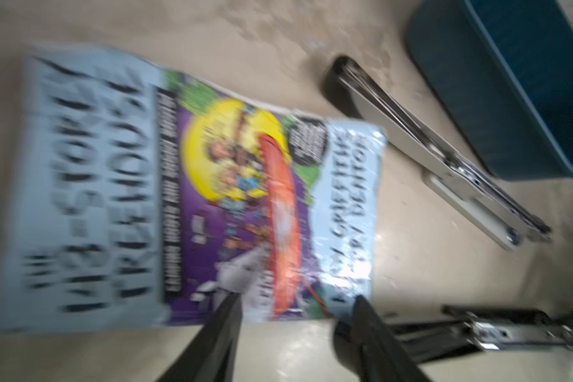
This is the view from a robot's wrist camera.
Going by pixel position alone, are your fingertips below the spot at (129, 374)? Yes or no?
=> No.
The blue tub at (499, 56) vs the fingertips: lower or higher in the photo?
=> Higher.
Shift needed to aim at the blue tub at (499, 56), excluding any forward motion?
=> 17.5 cm right, then 9.7 cm up.
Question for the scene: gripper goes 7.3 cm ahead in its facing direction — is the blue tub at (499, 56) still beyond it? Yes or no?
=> Yes.
